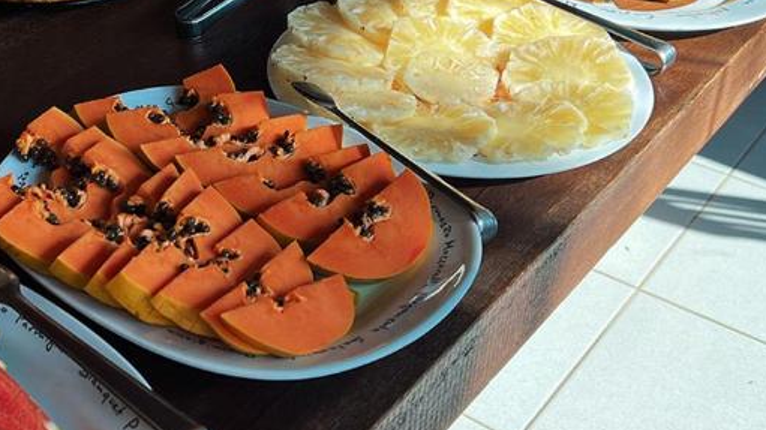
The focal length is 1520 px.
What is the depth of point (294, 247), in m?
1.019
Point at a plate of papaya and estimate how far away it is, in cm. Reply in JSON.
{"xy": [222, 231], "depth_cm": 103.5}
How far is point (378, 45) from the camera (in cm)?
126.4
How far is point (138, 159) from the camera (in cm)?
111.0
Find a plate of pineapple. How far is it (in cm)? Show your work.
Location: (466, 75)
Edge pixels: (282, 35), (648, 114)
Size in pixels = sqrt((648 - 282)**2 + (114 - 35)**2) = 374 px
Physical size ~ 30.2 cm
Depth = focal length * physical size / size in pixels = 1520 * 30.2 / 374 = 122.7 cm
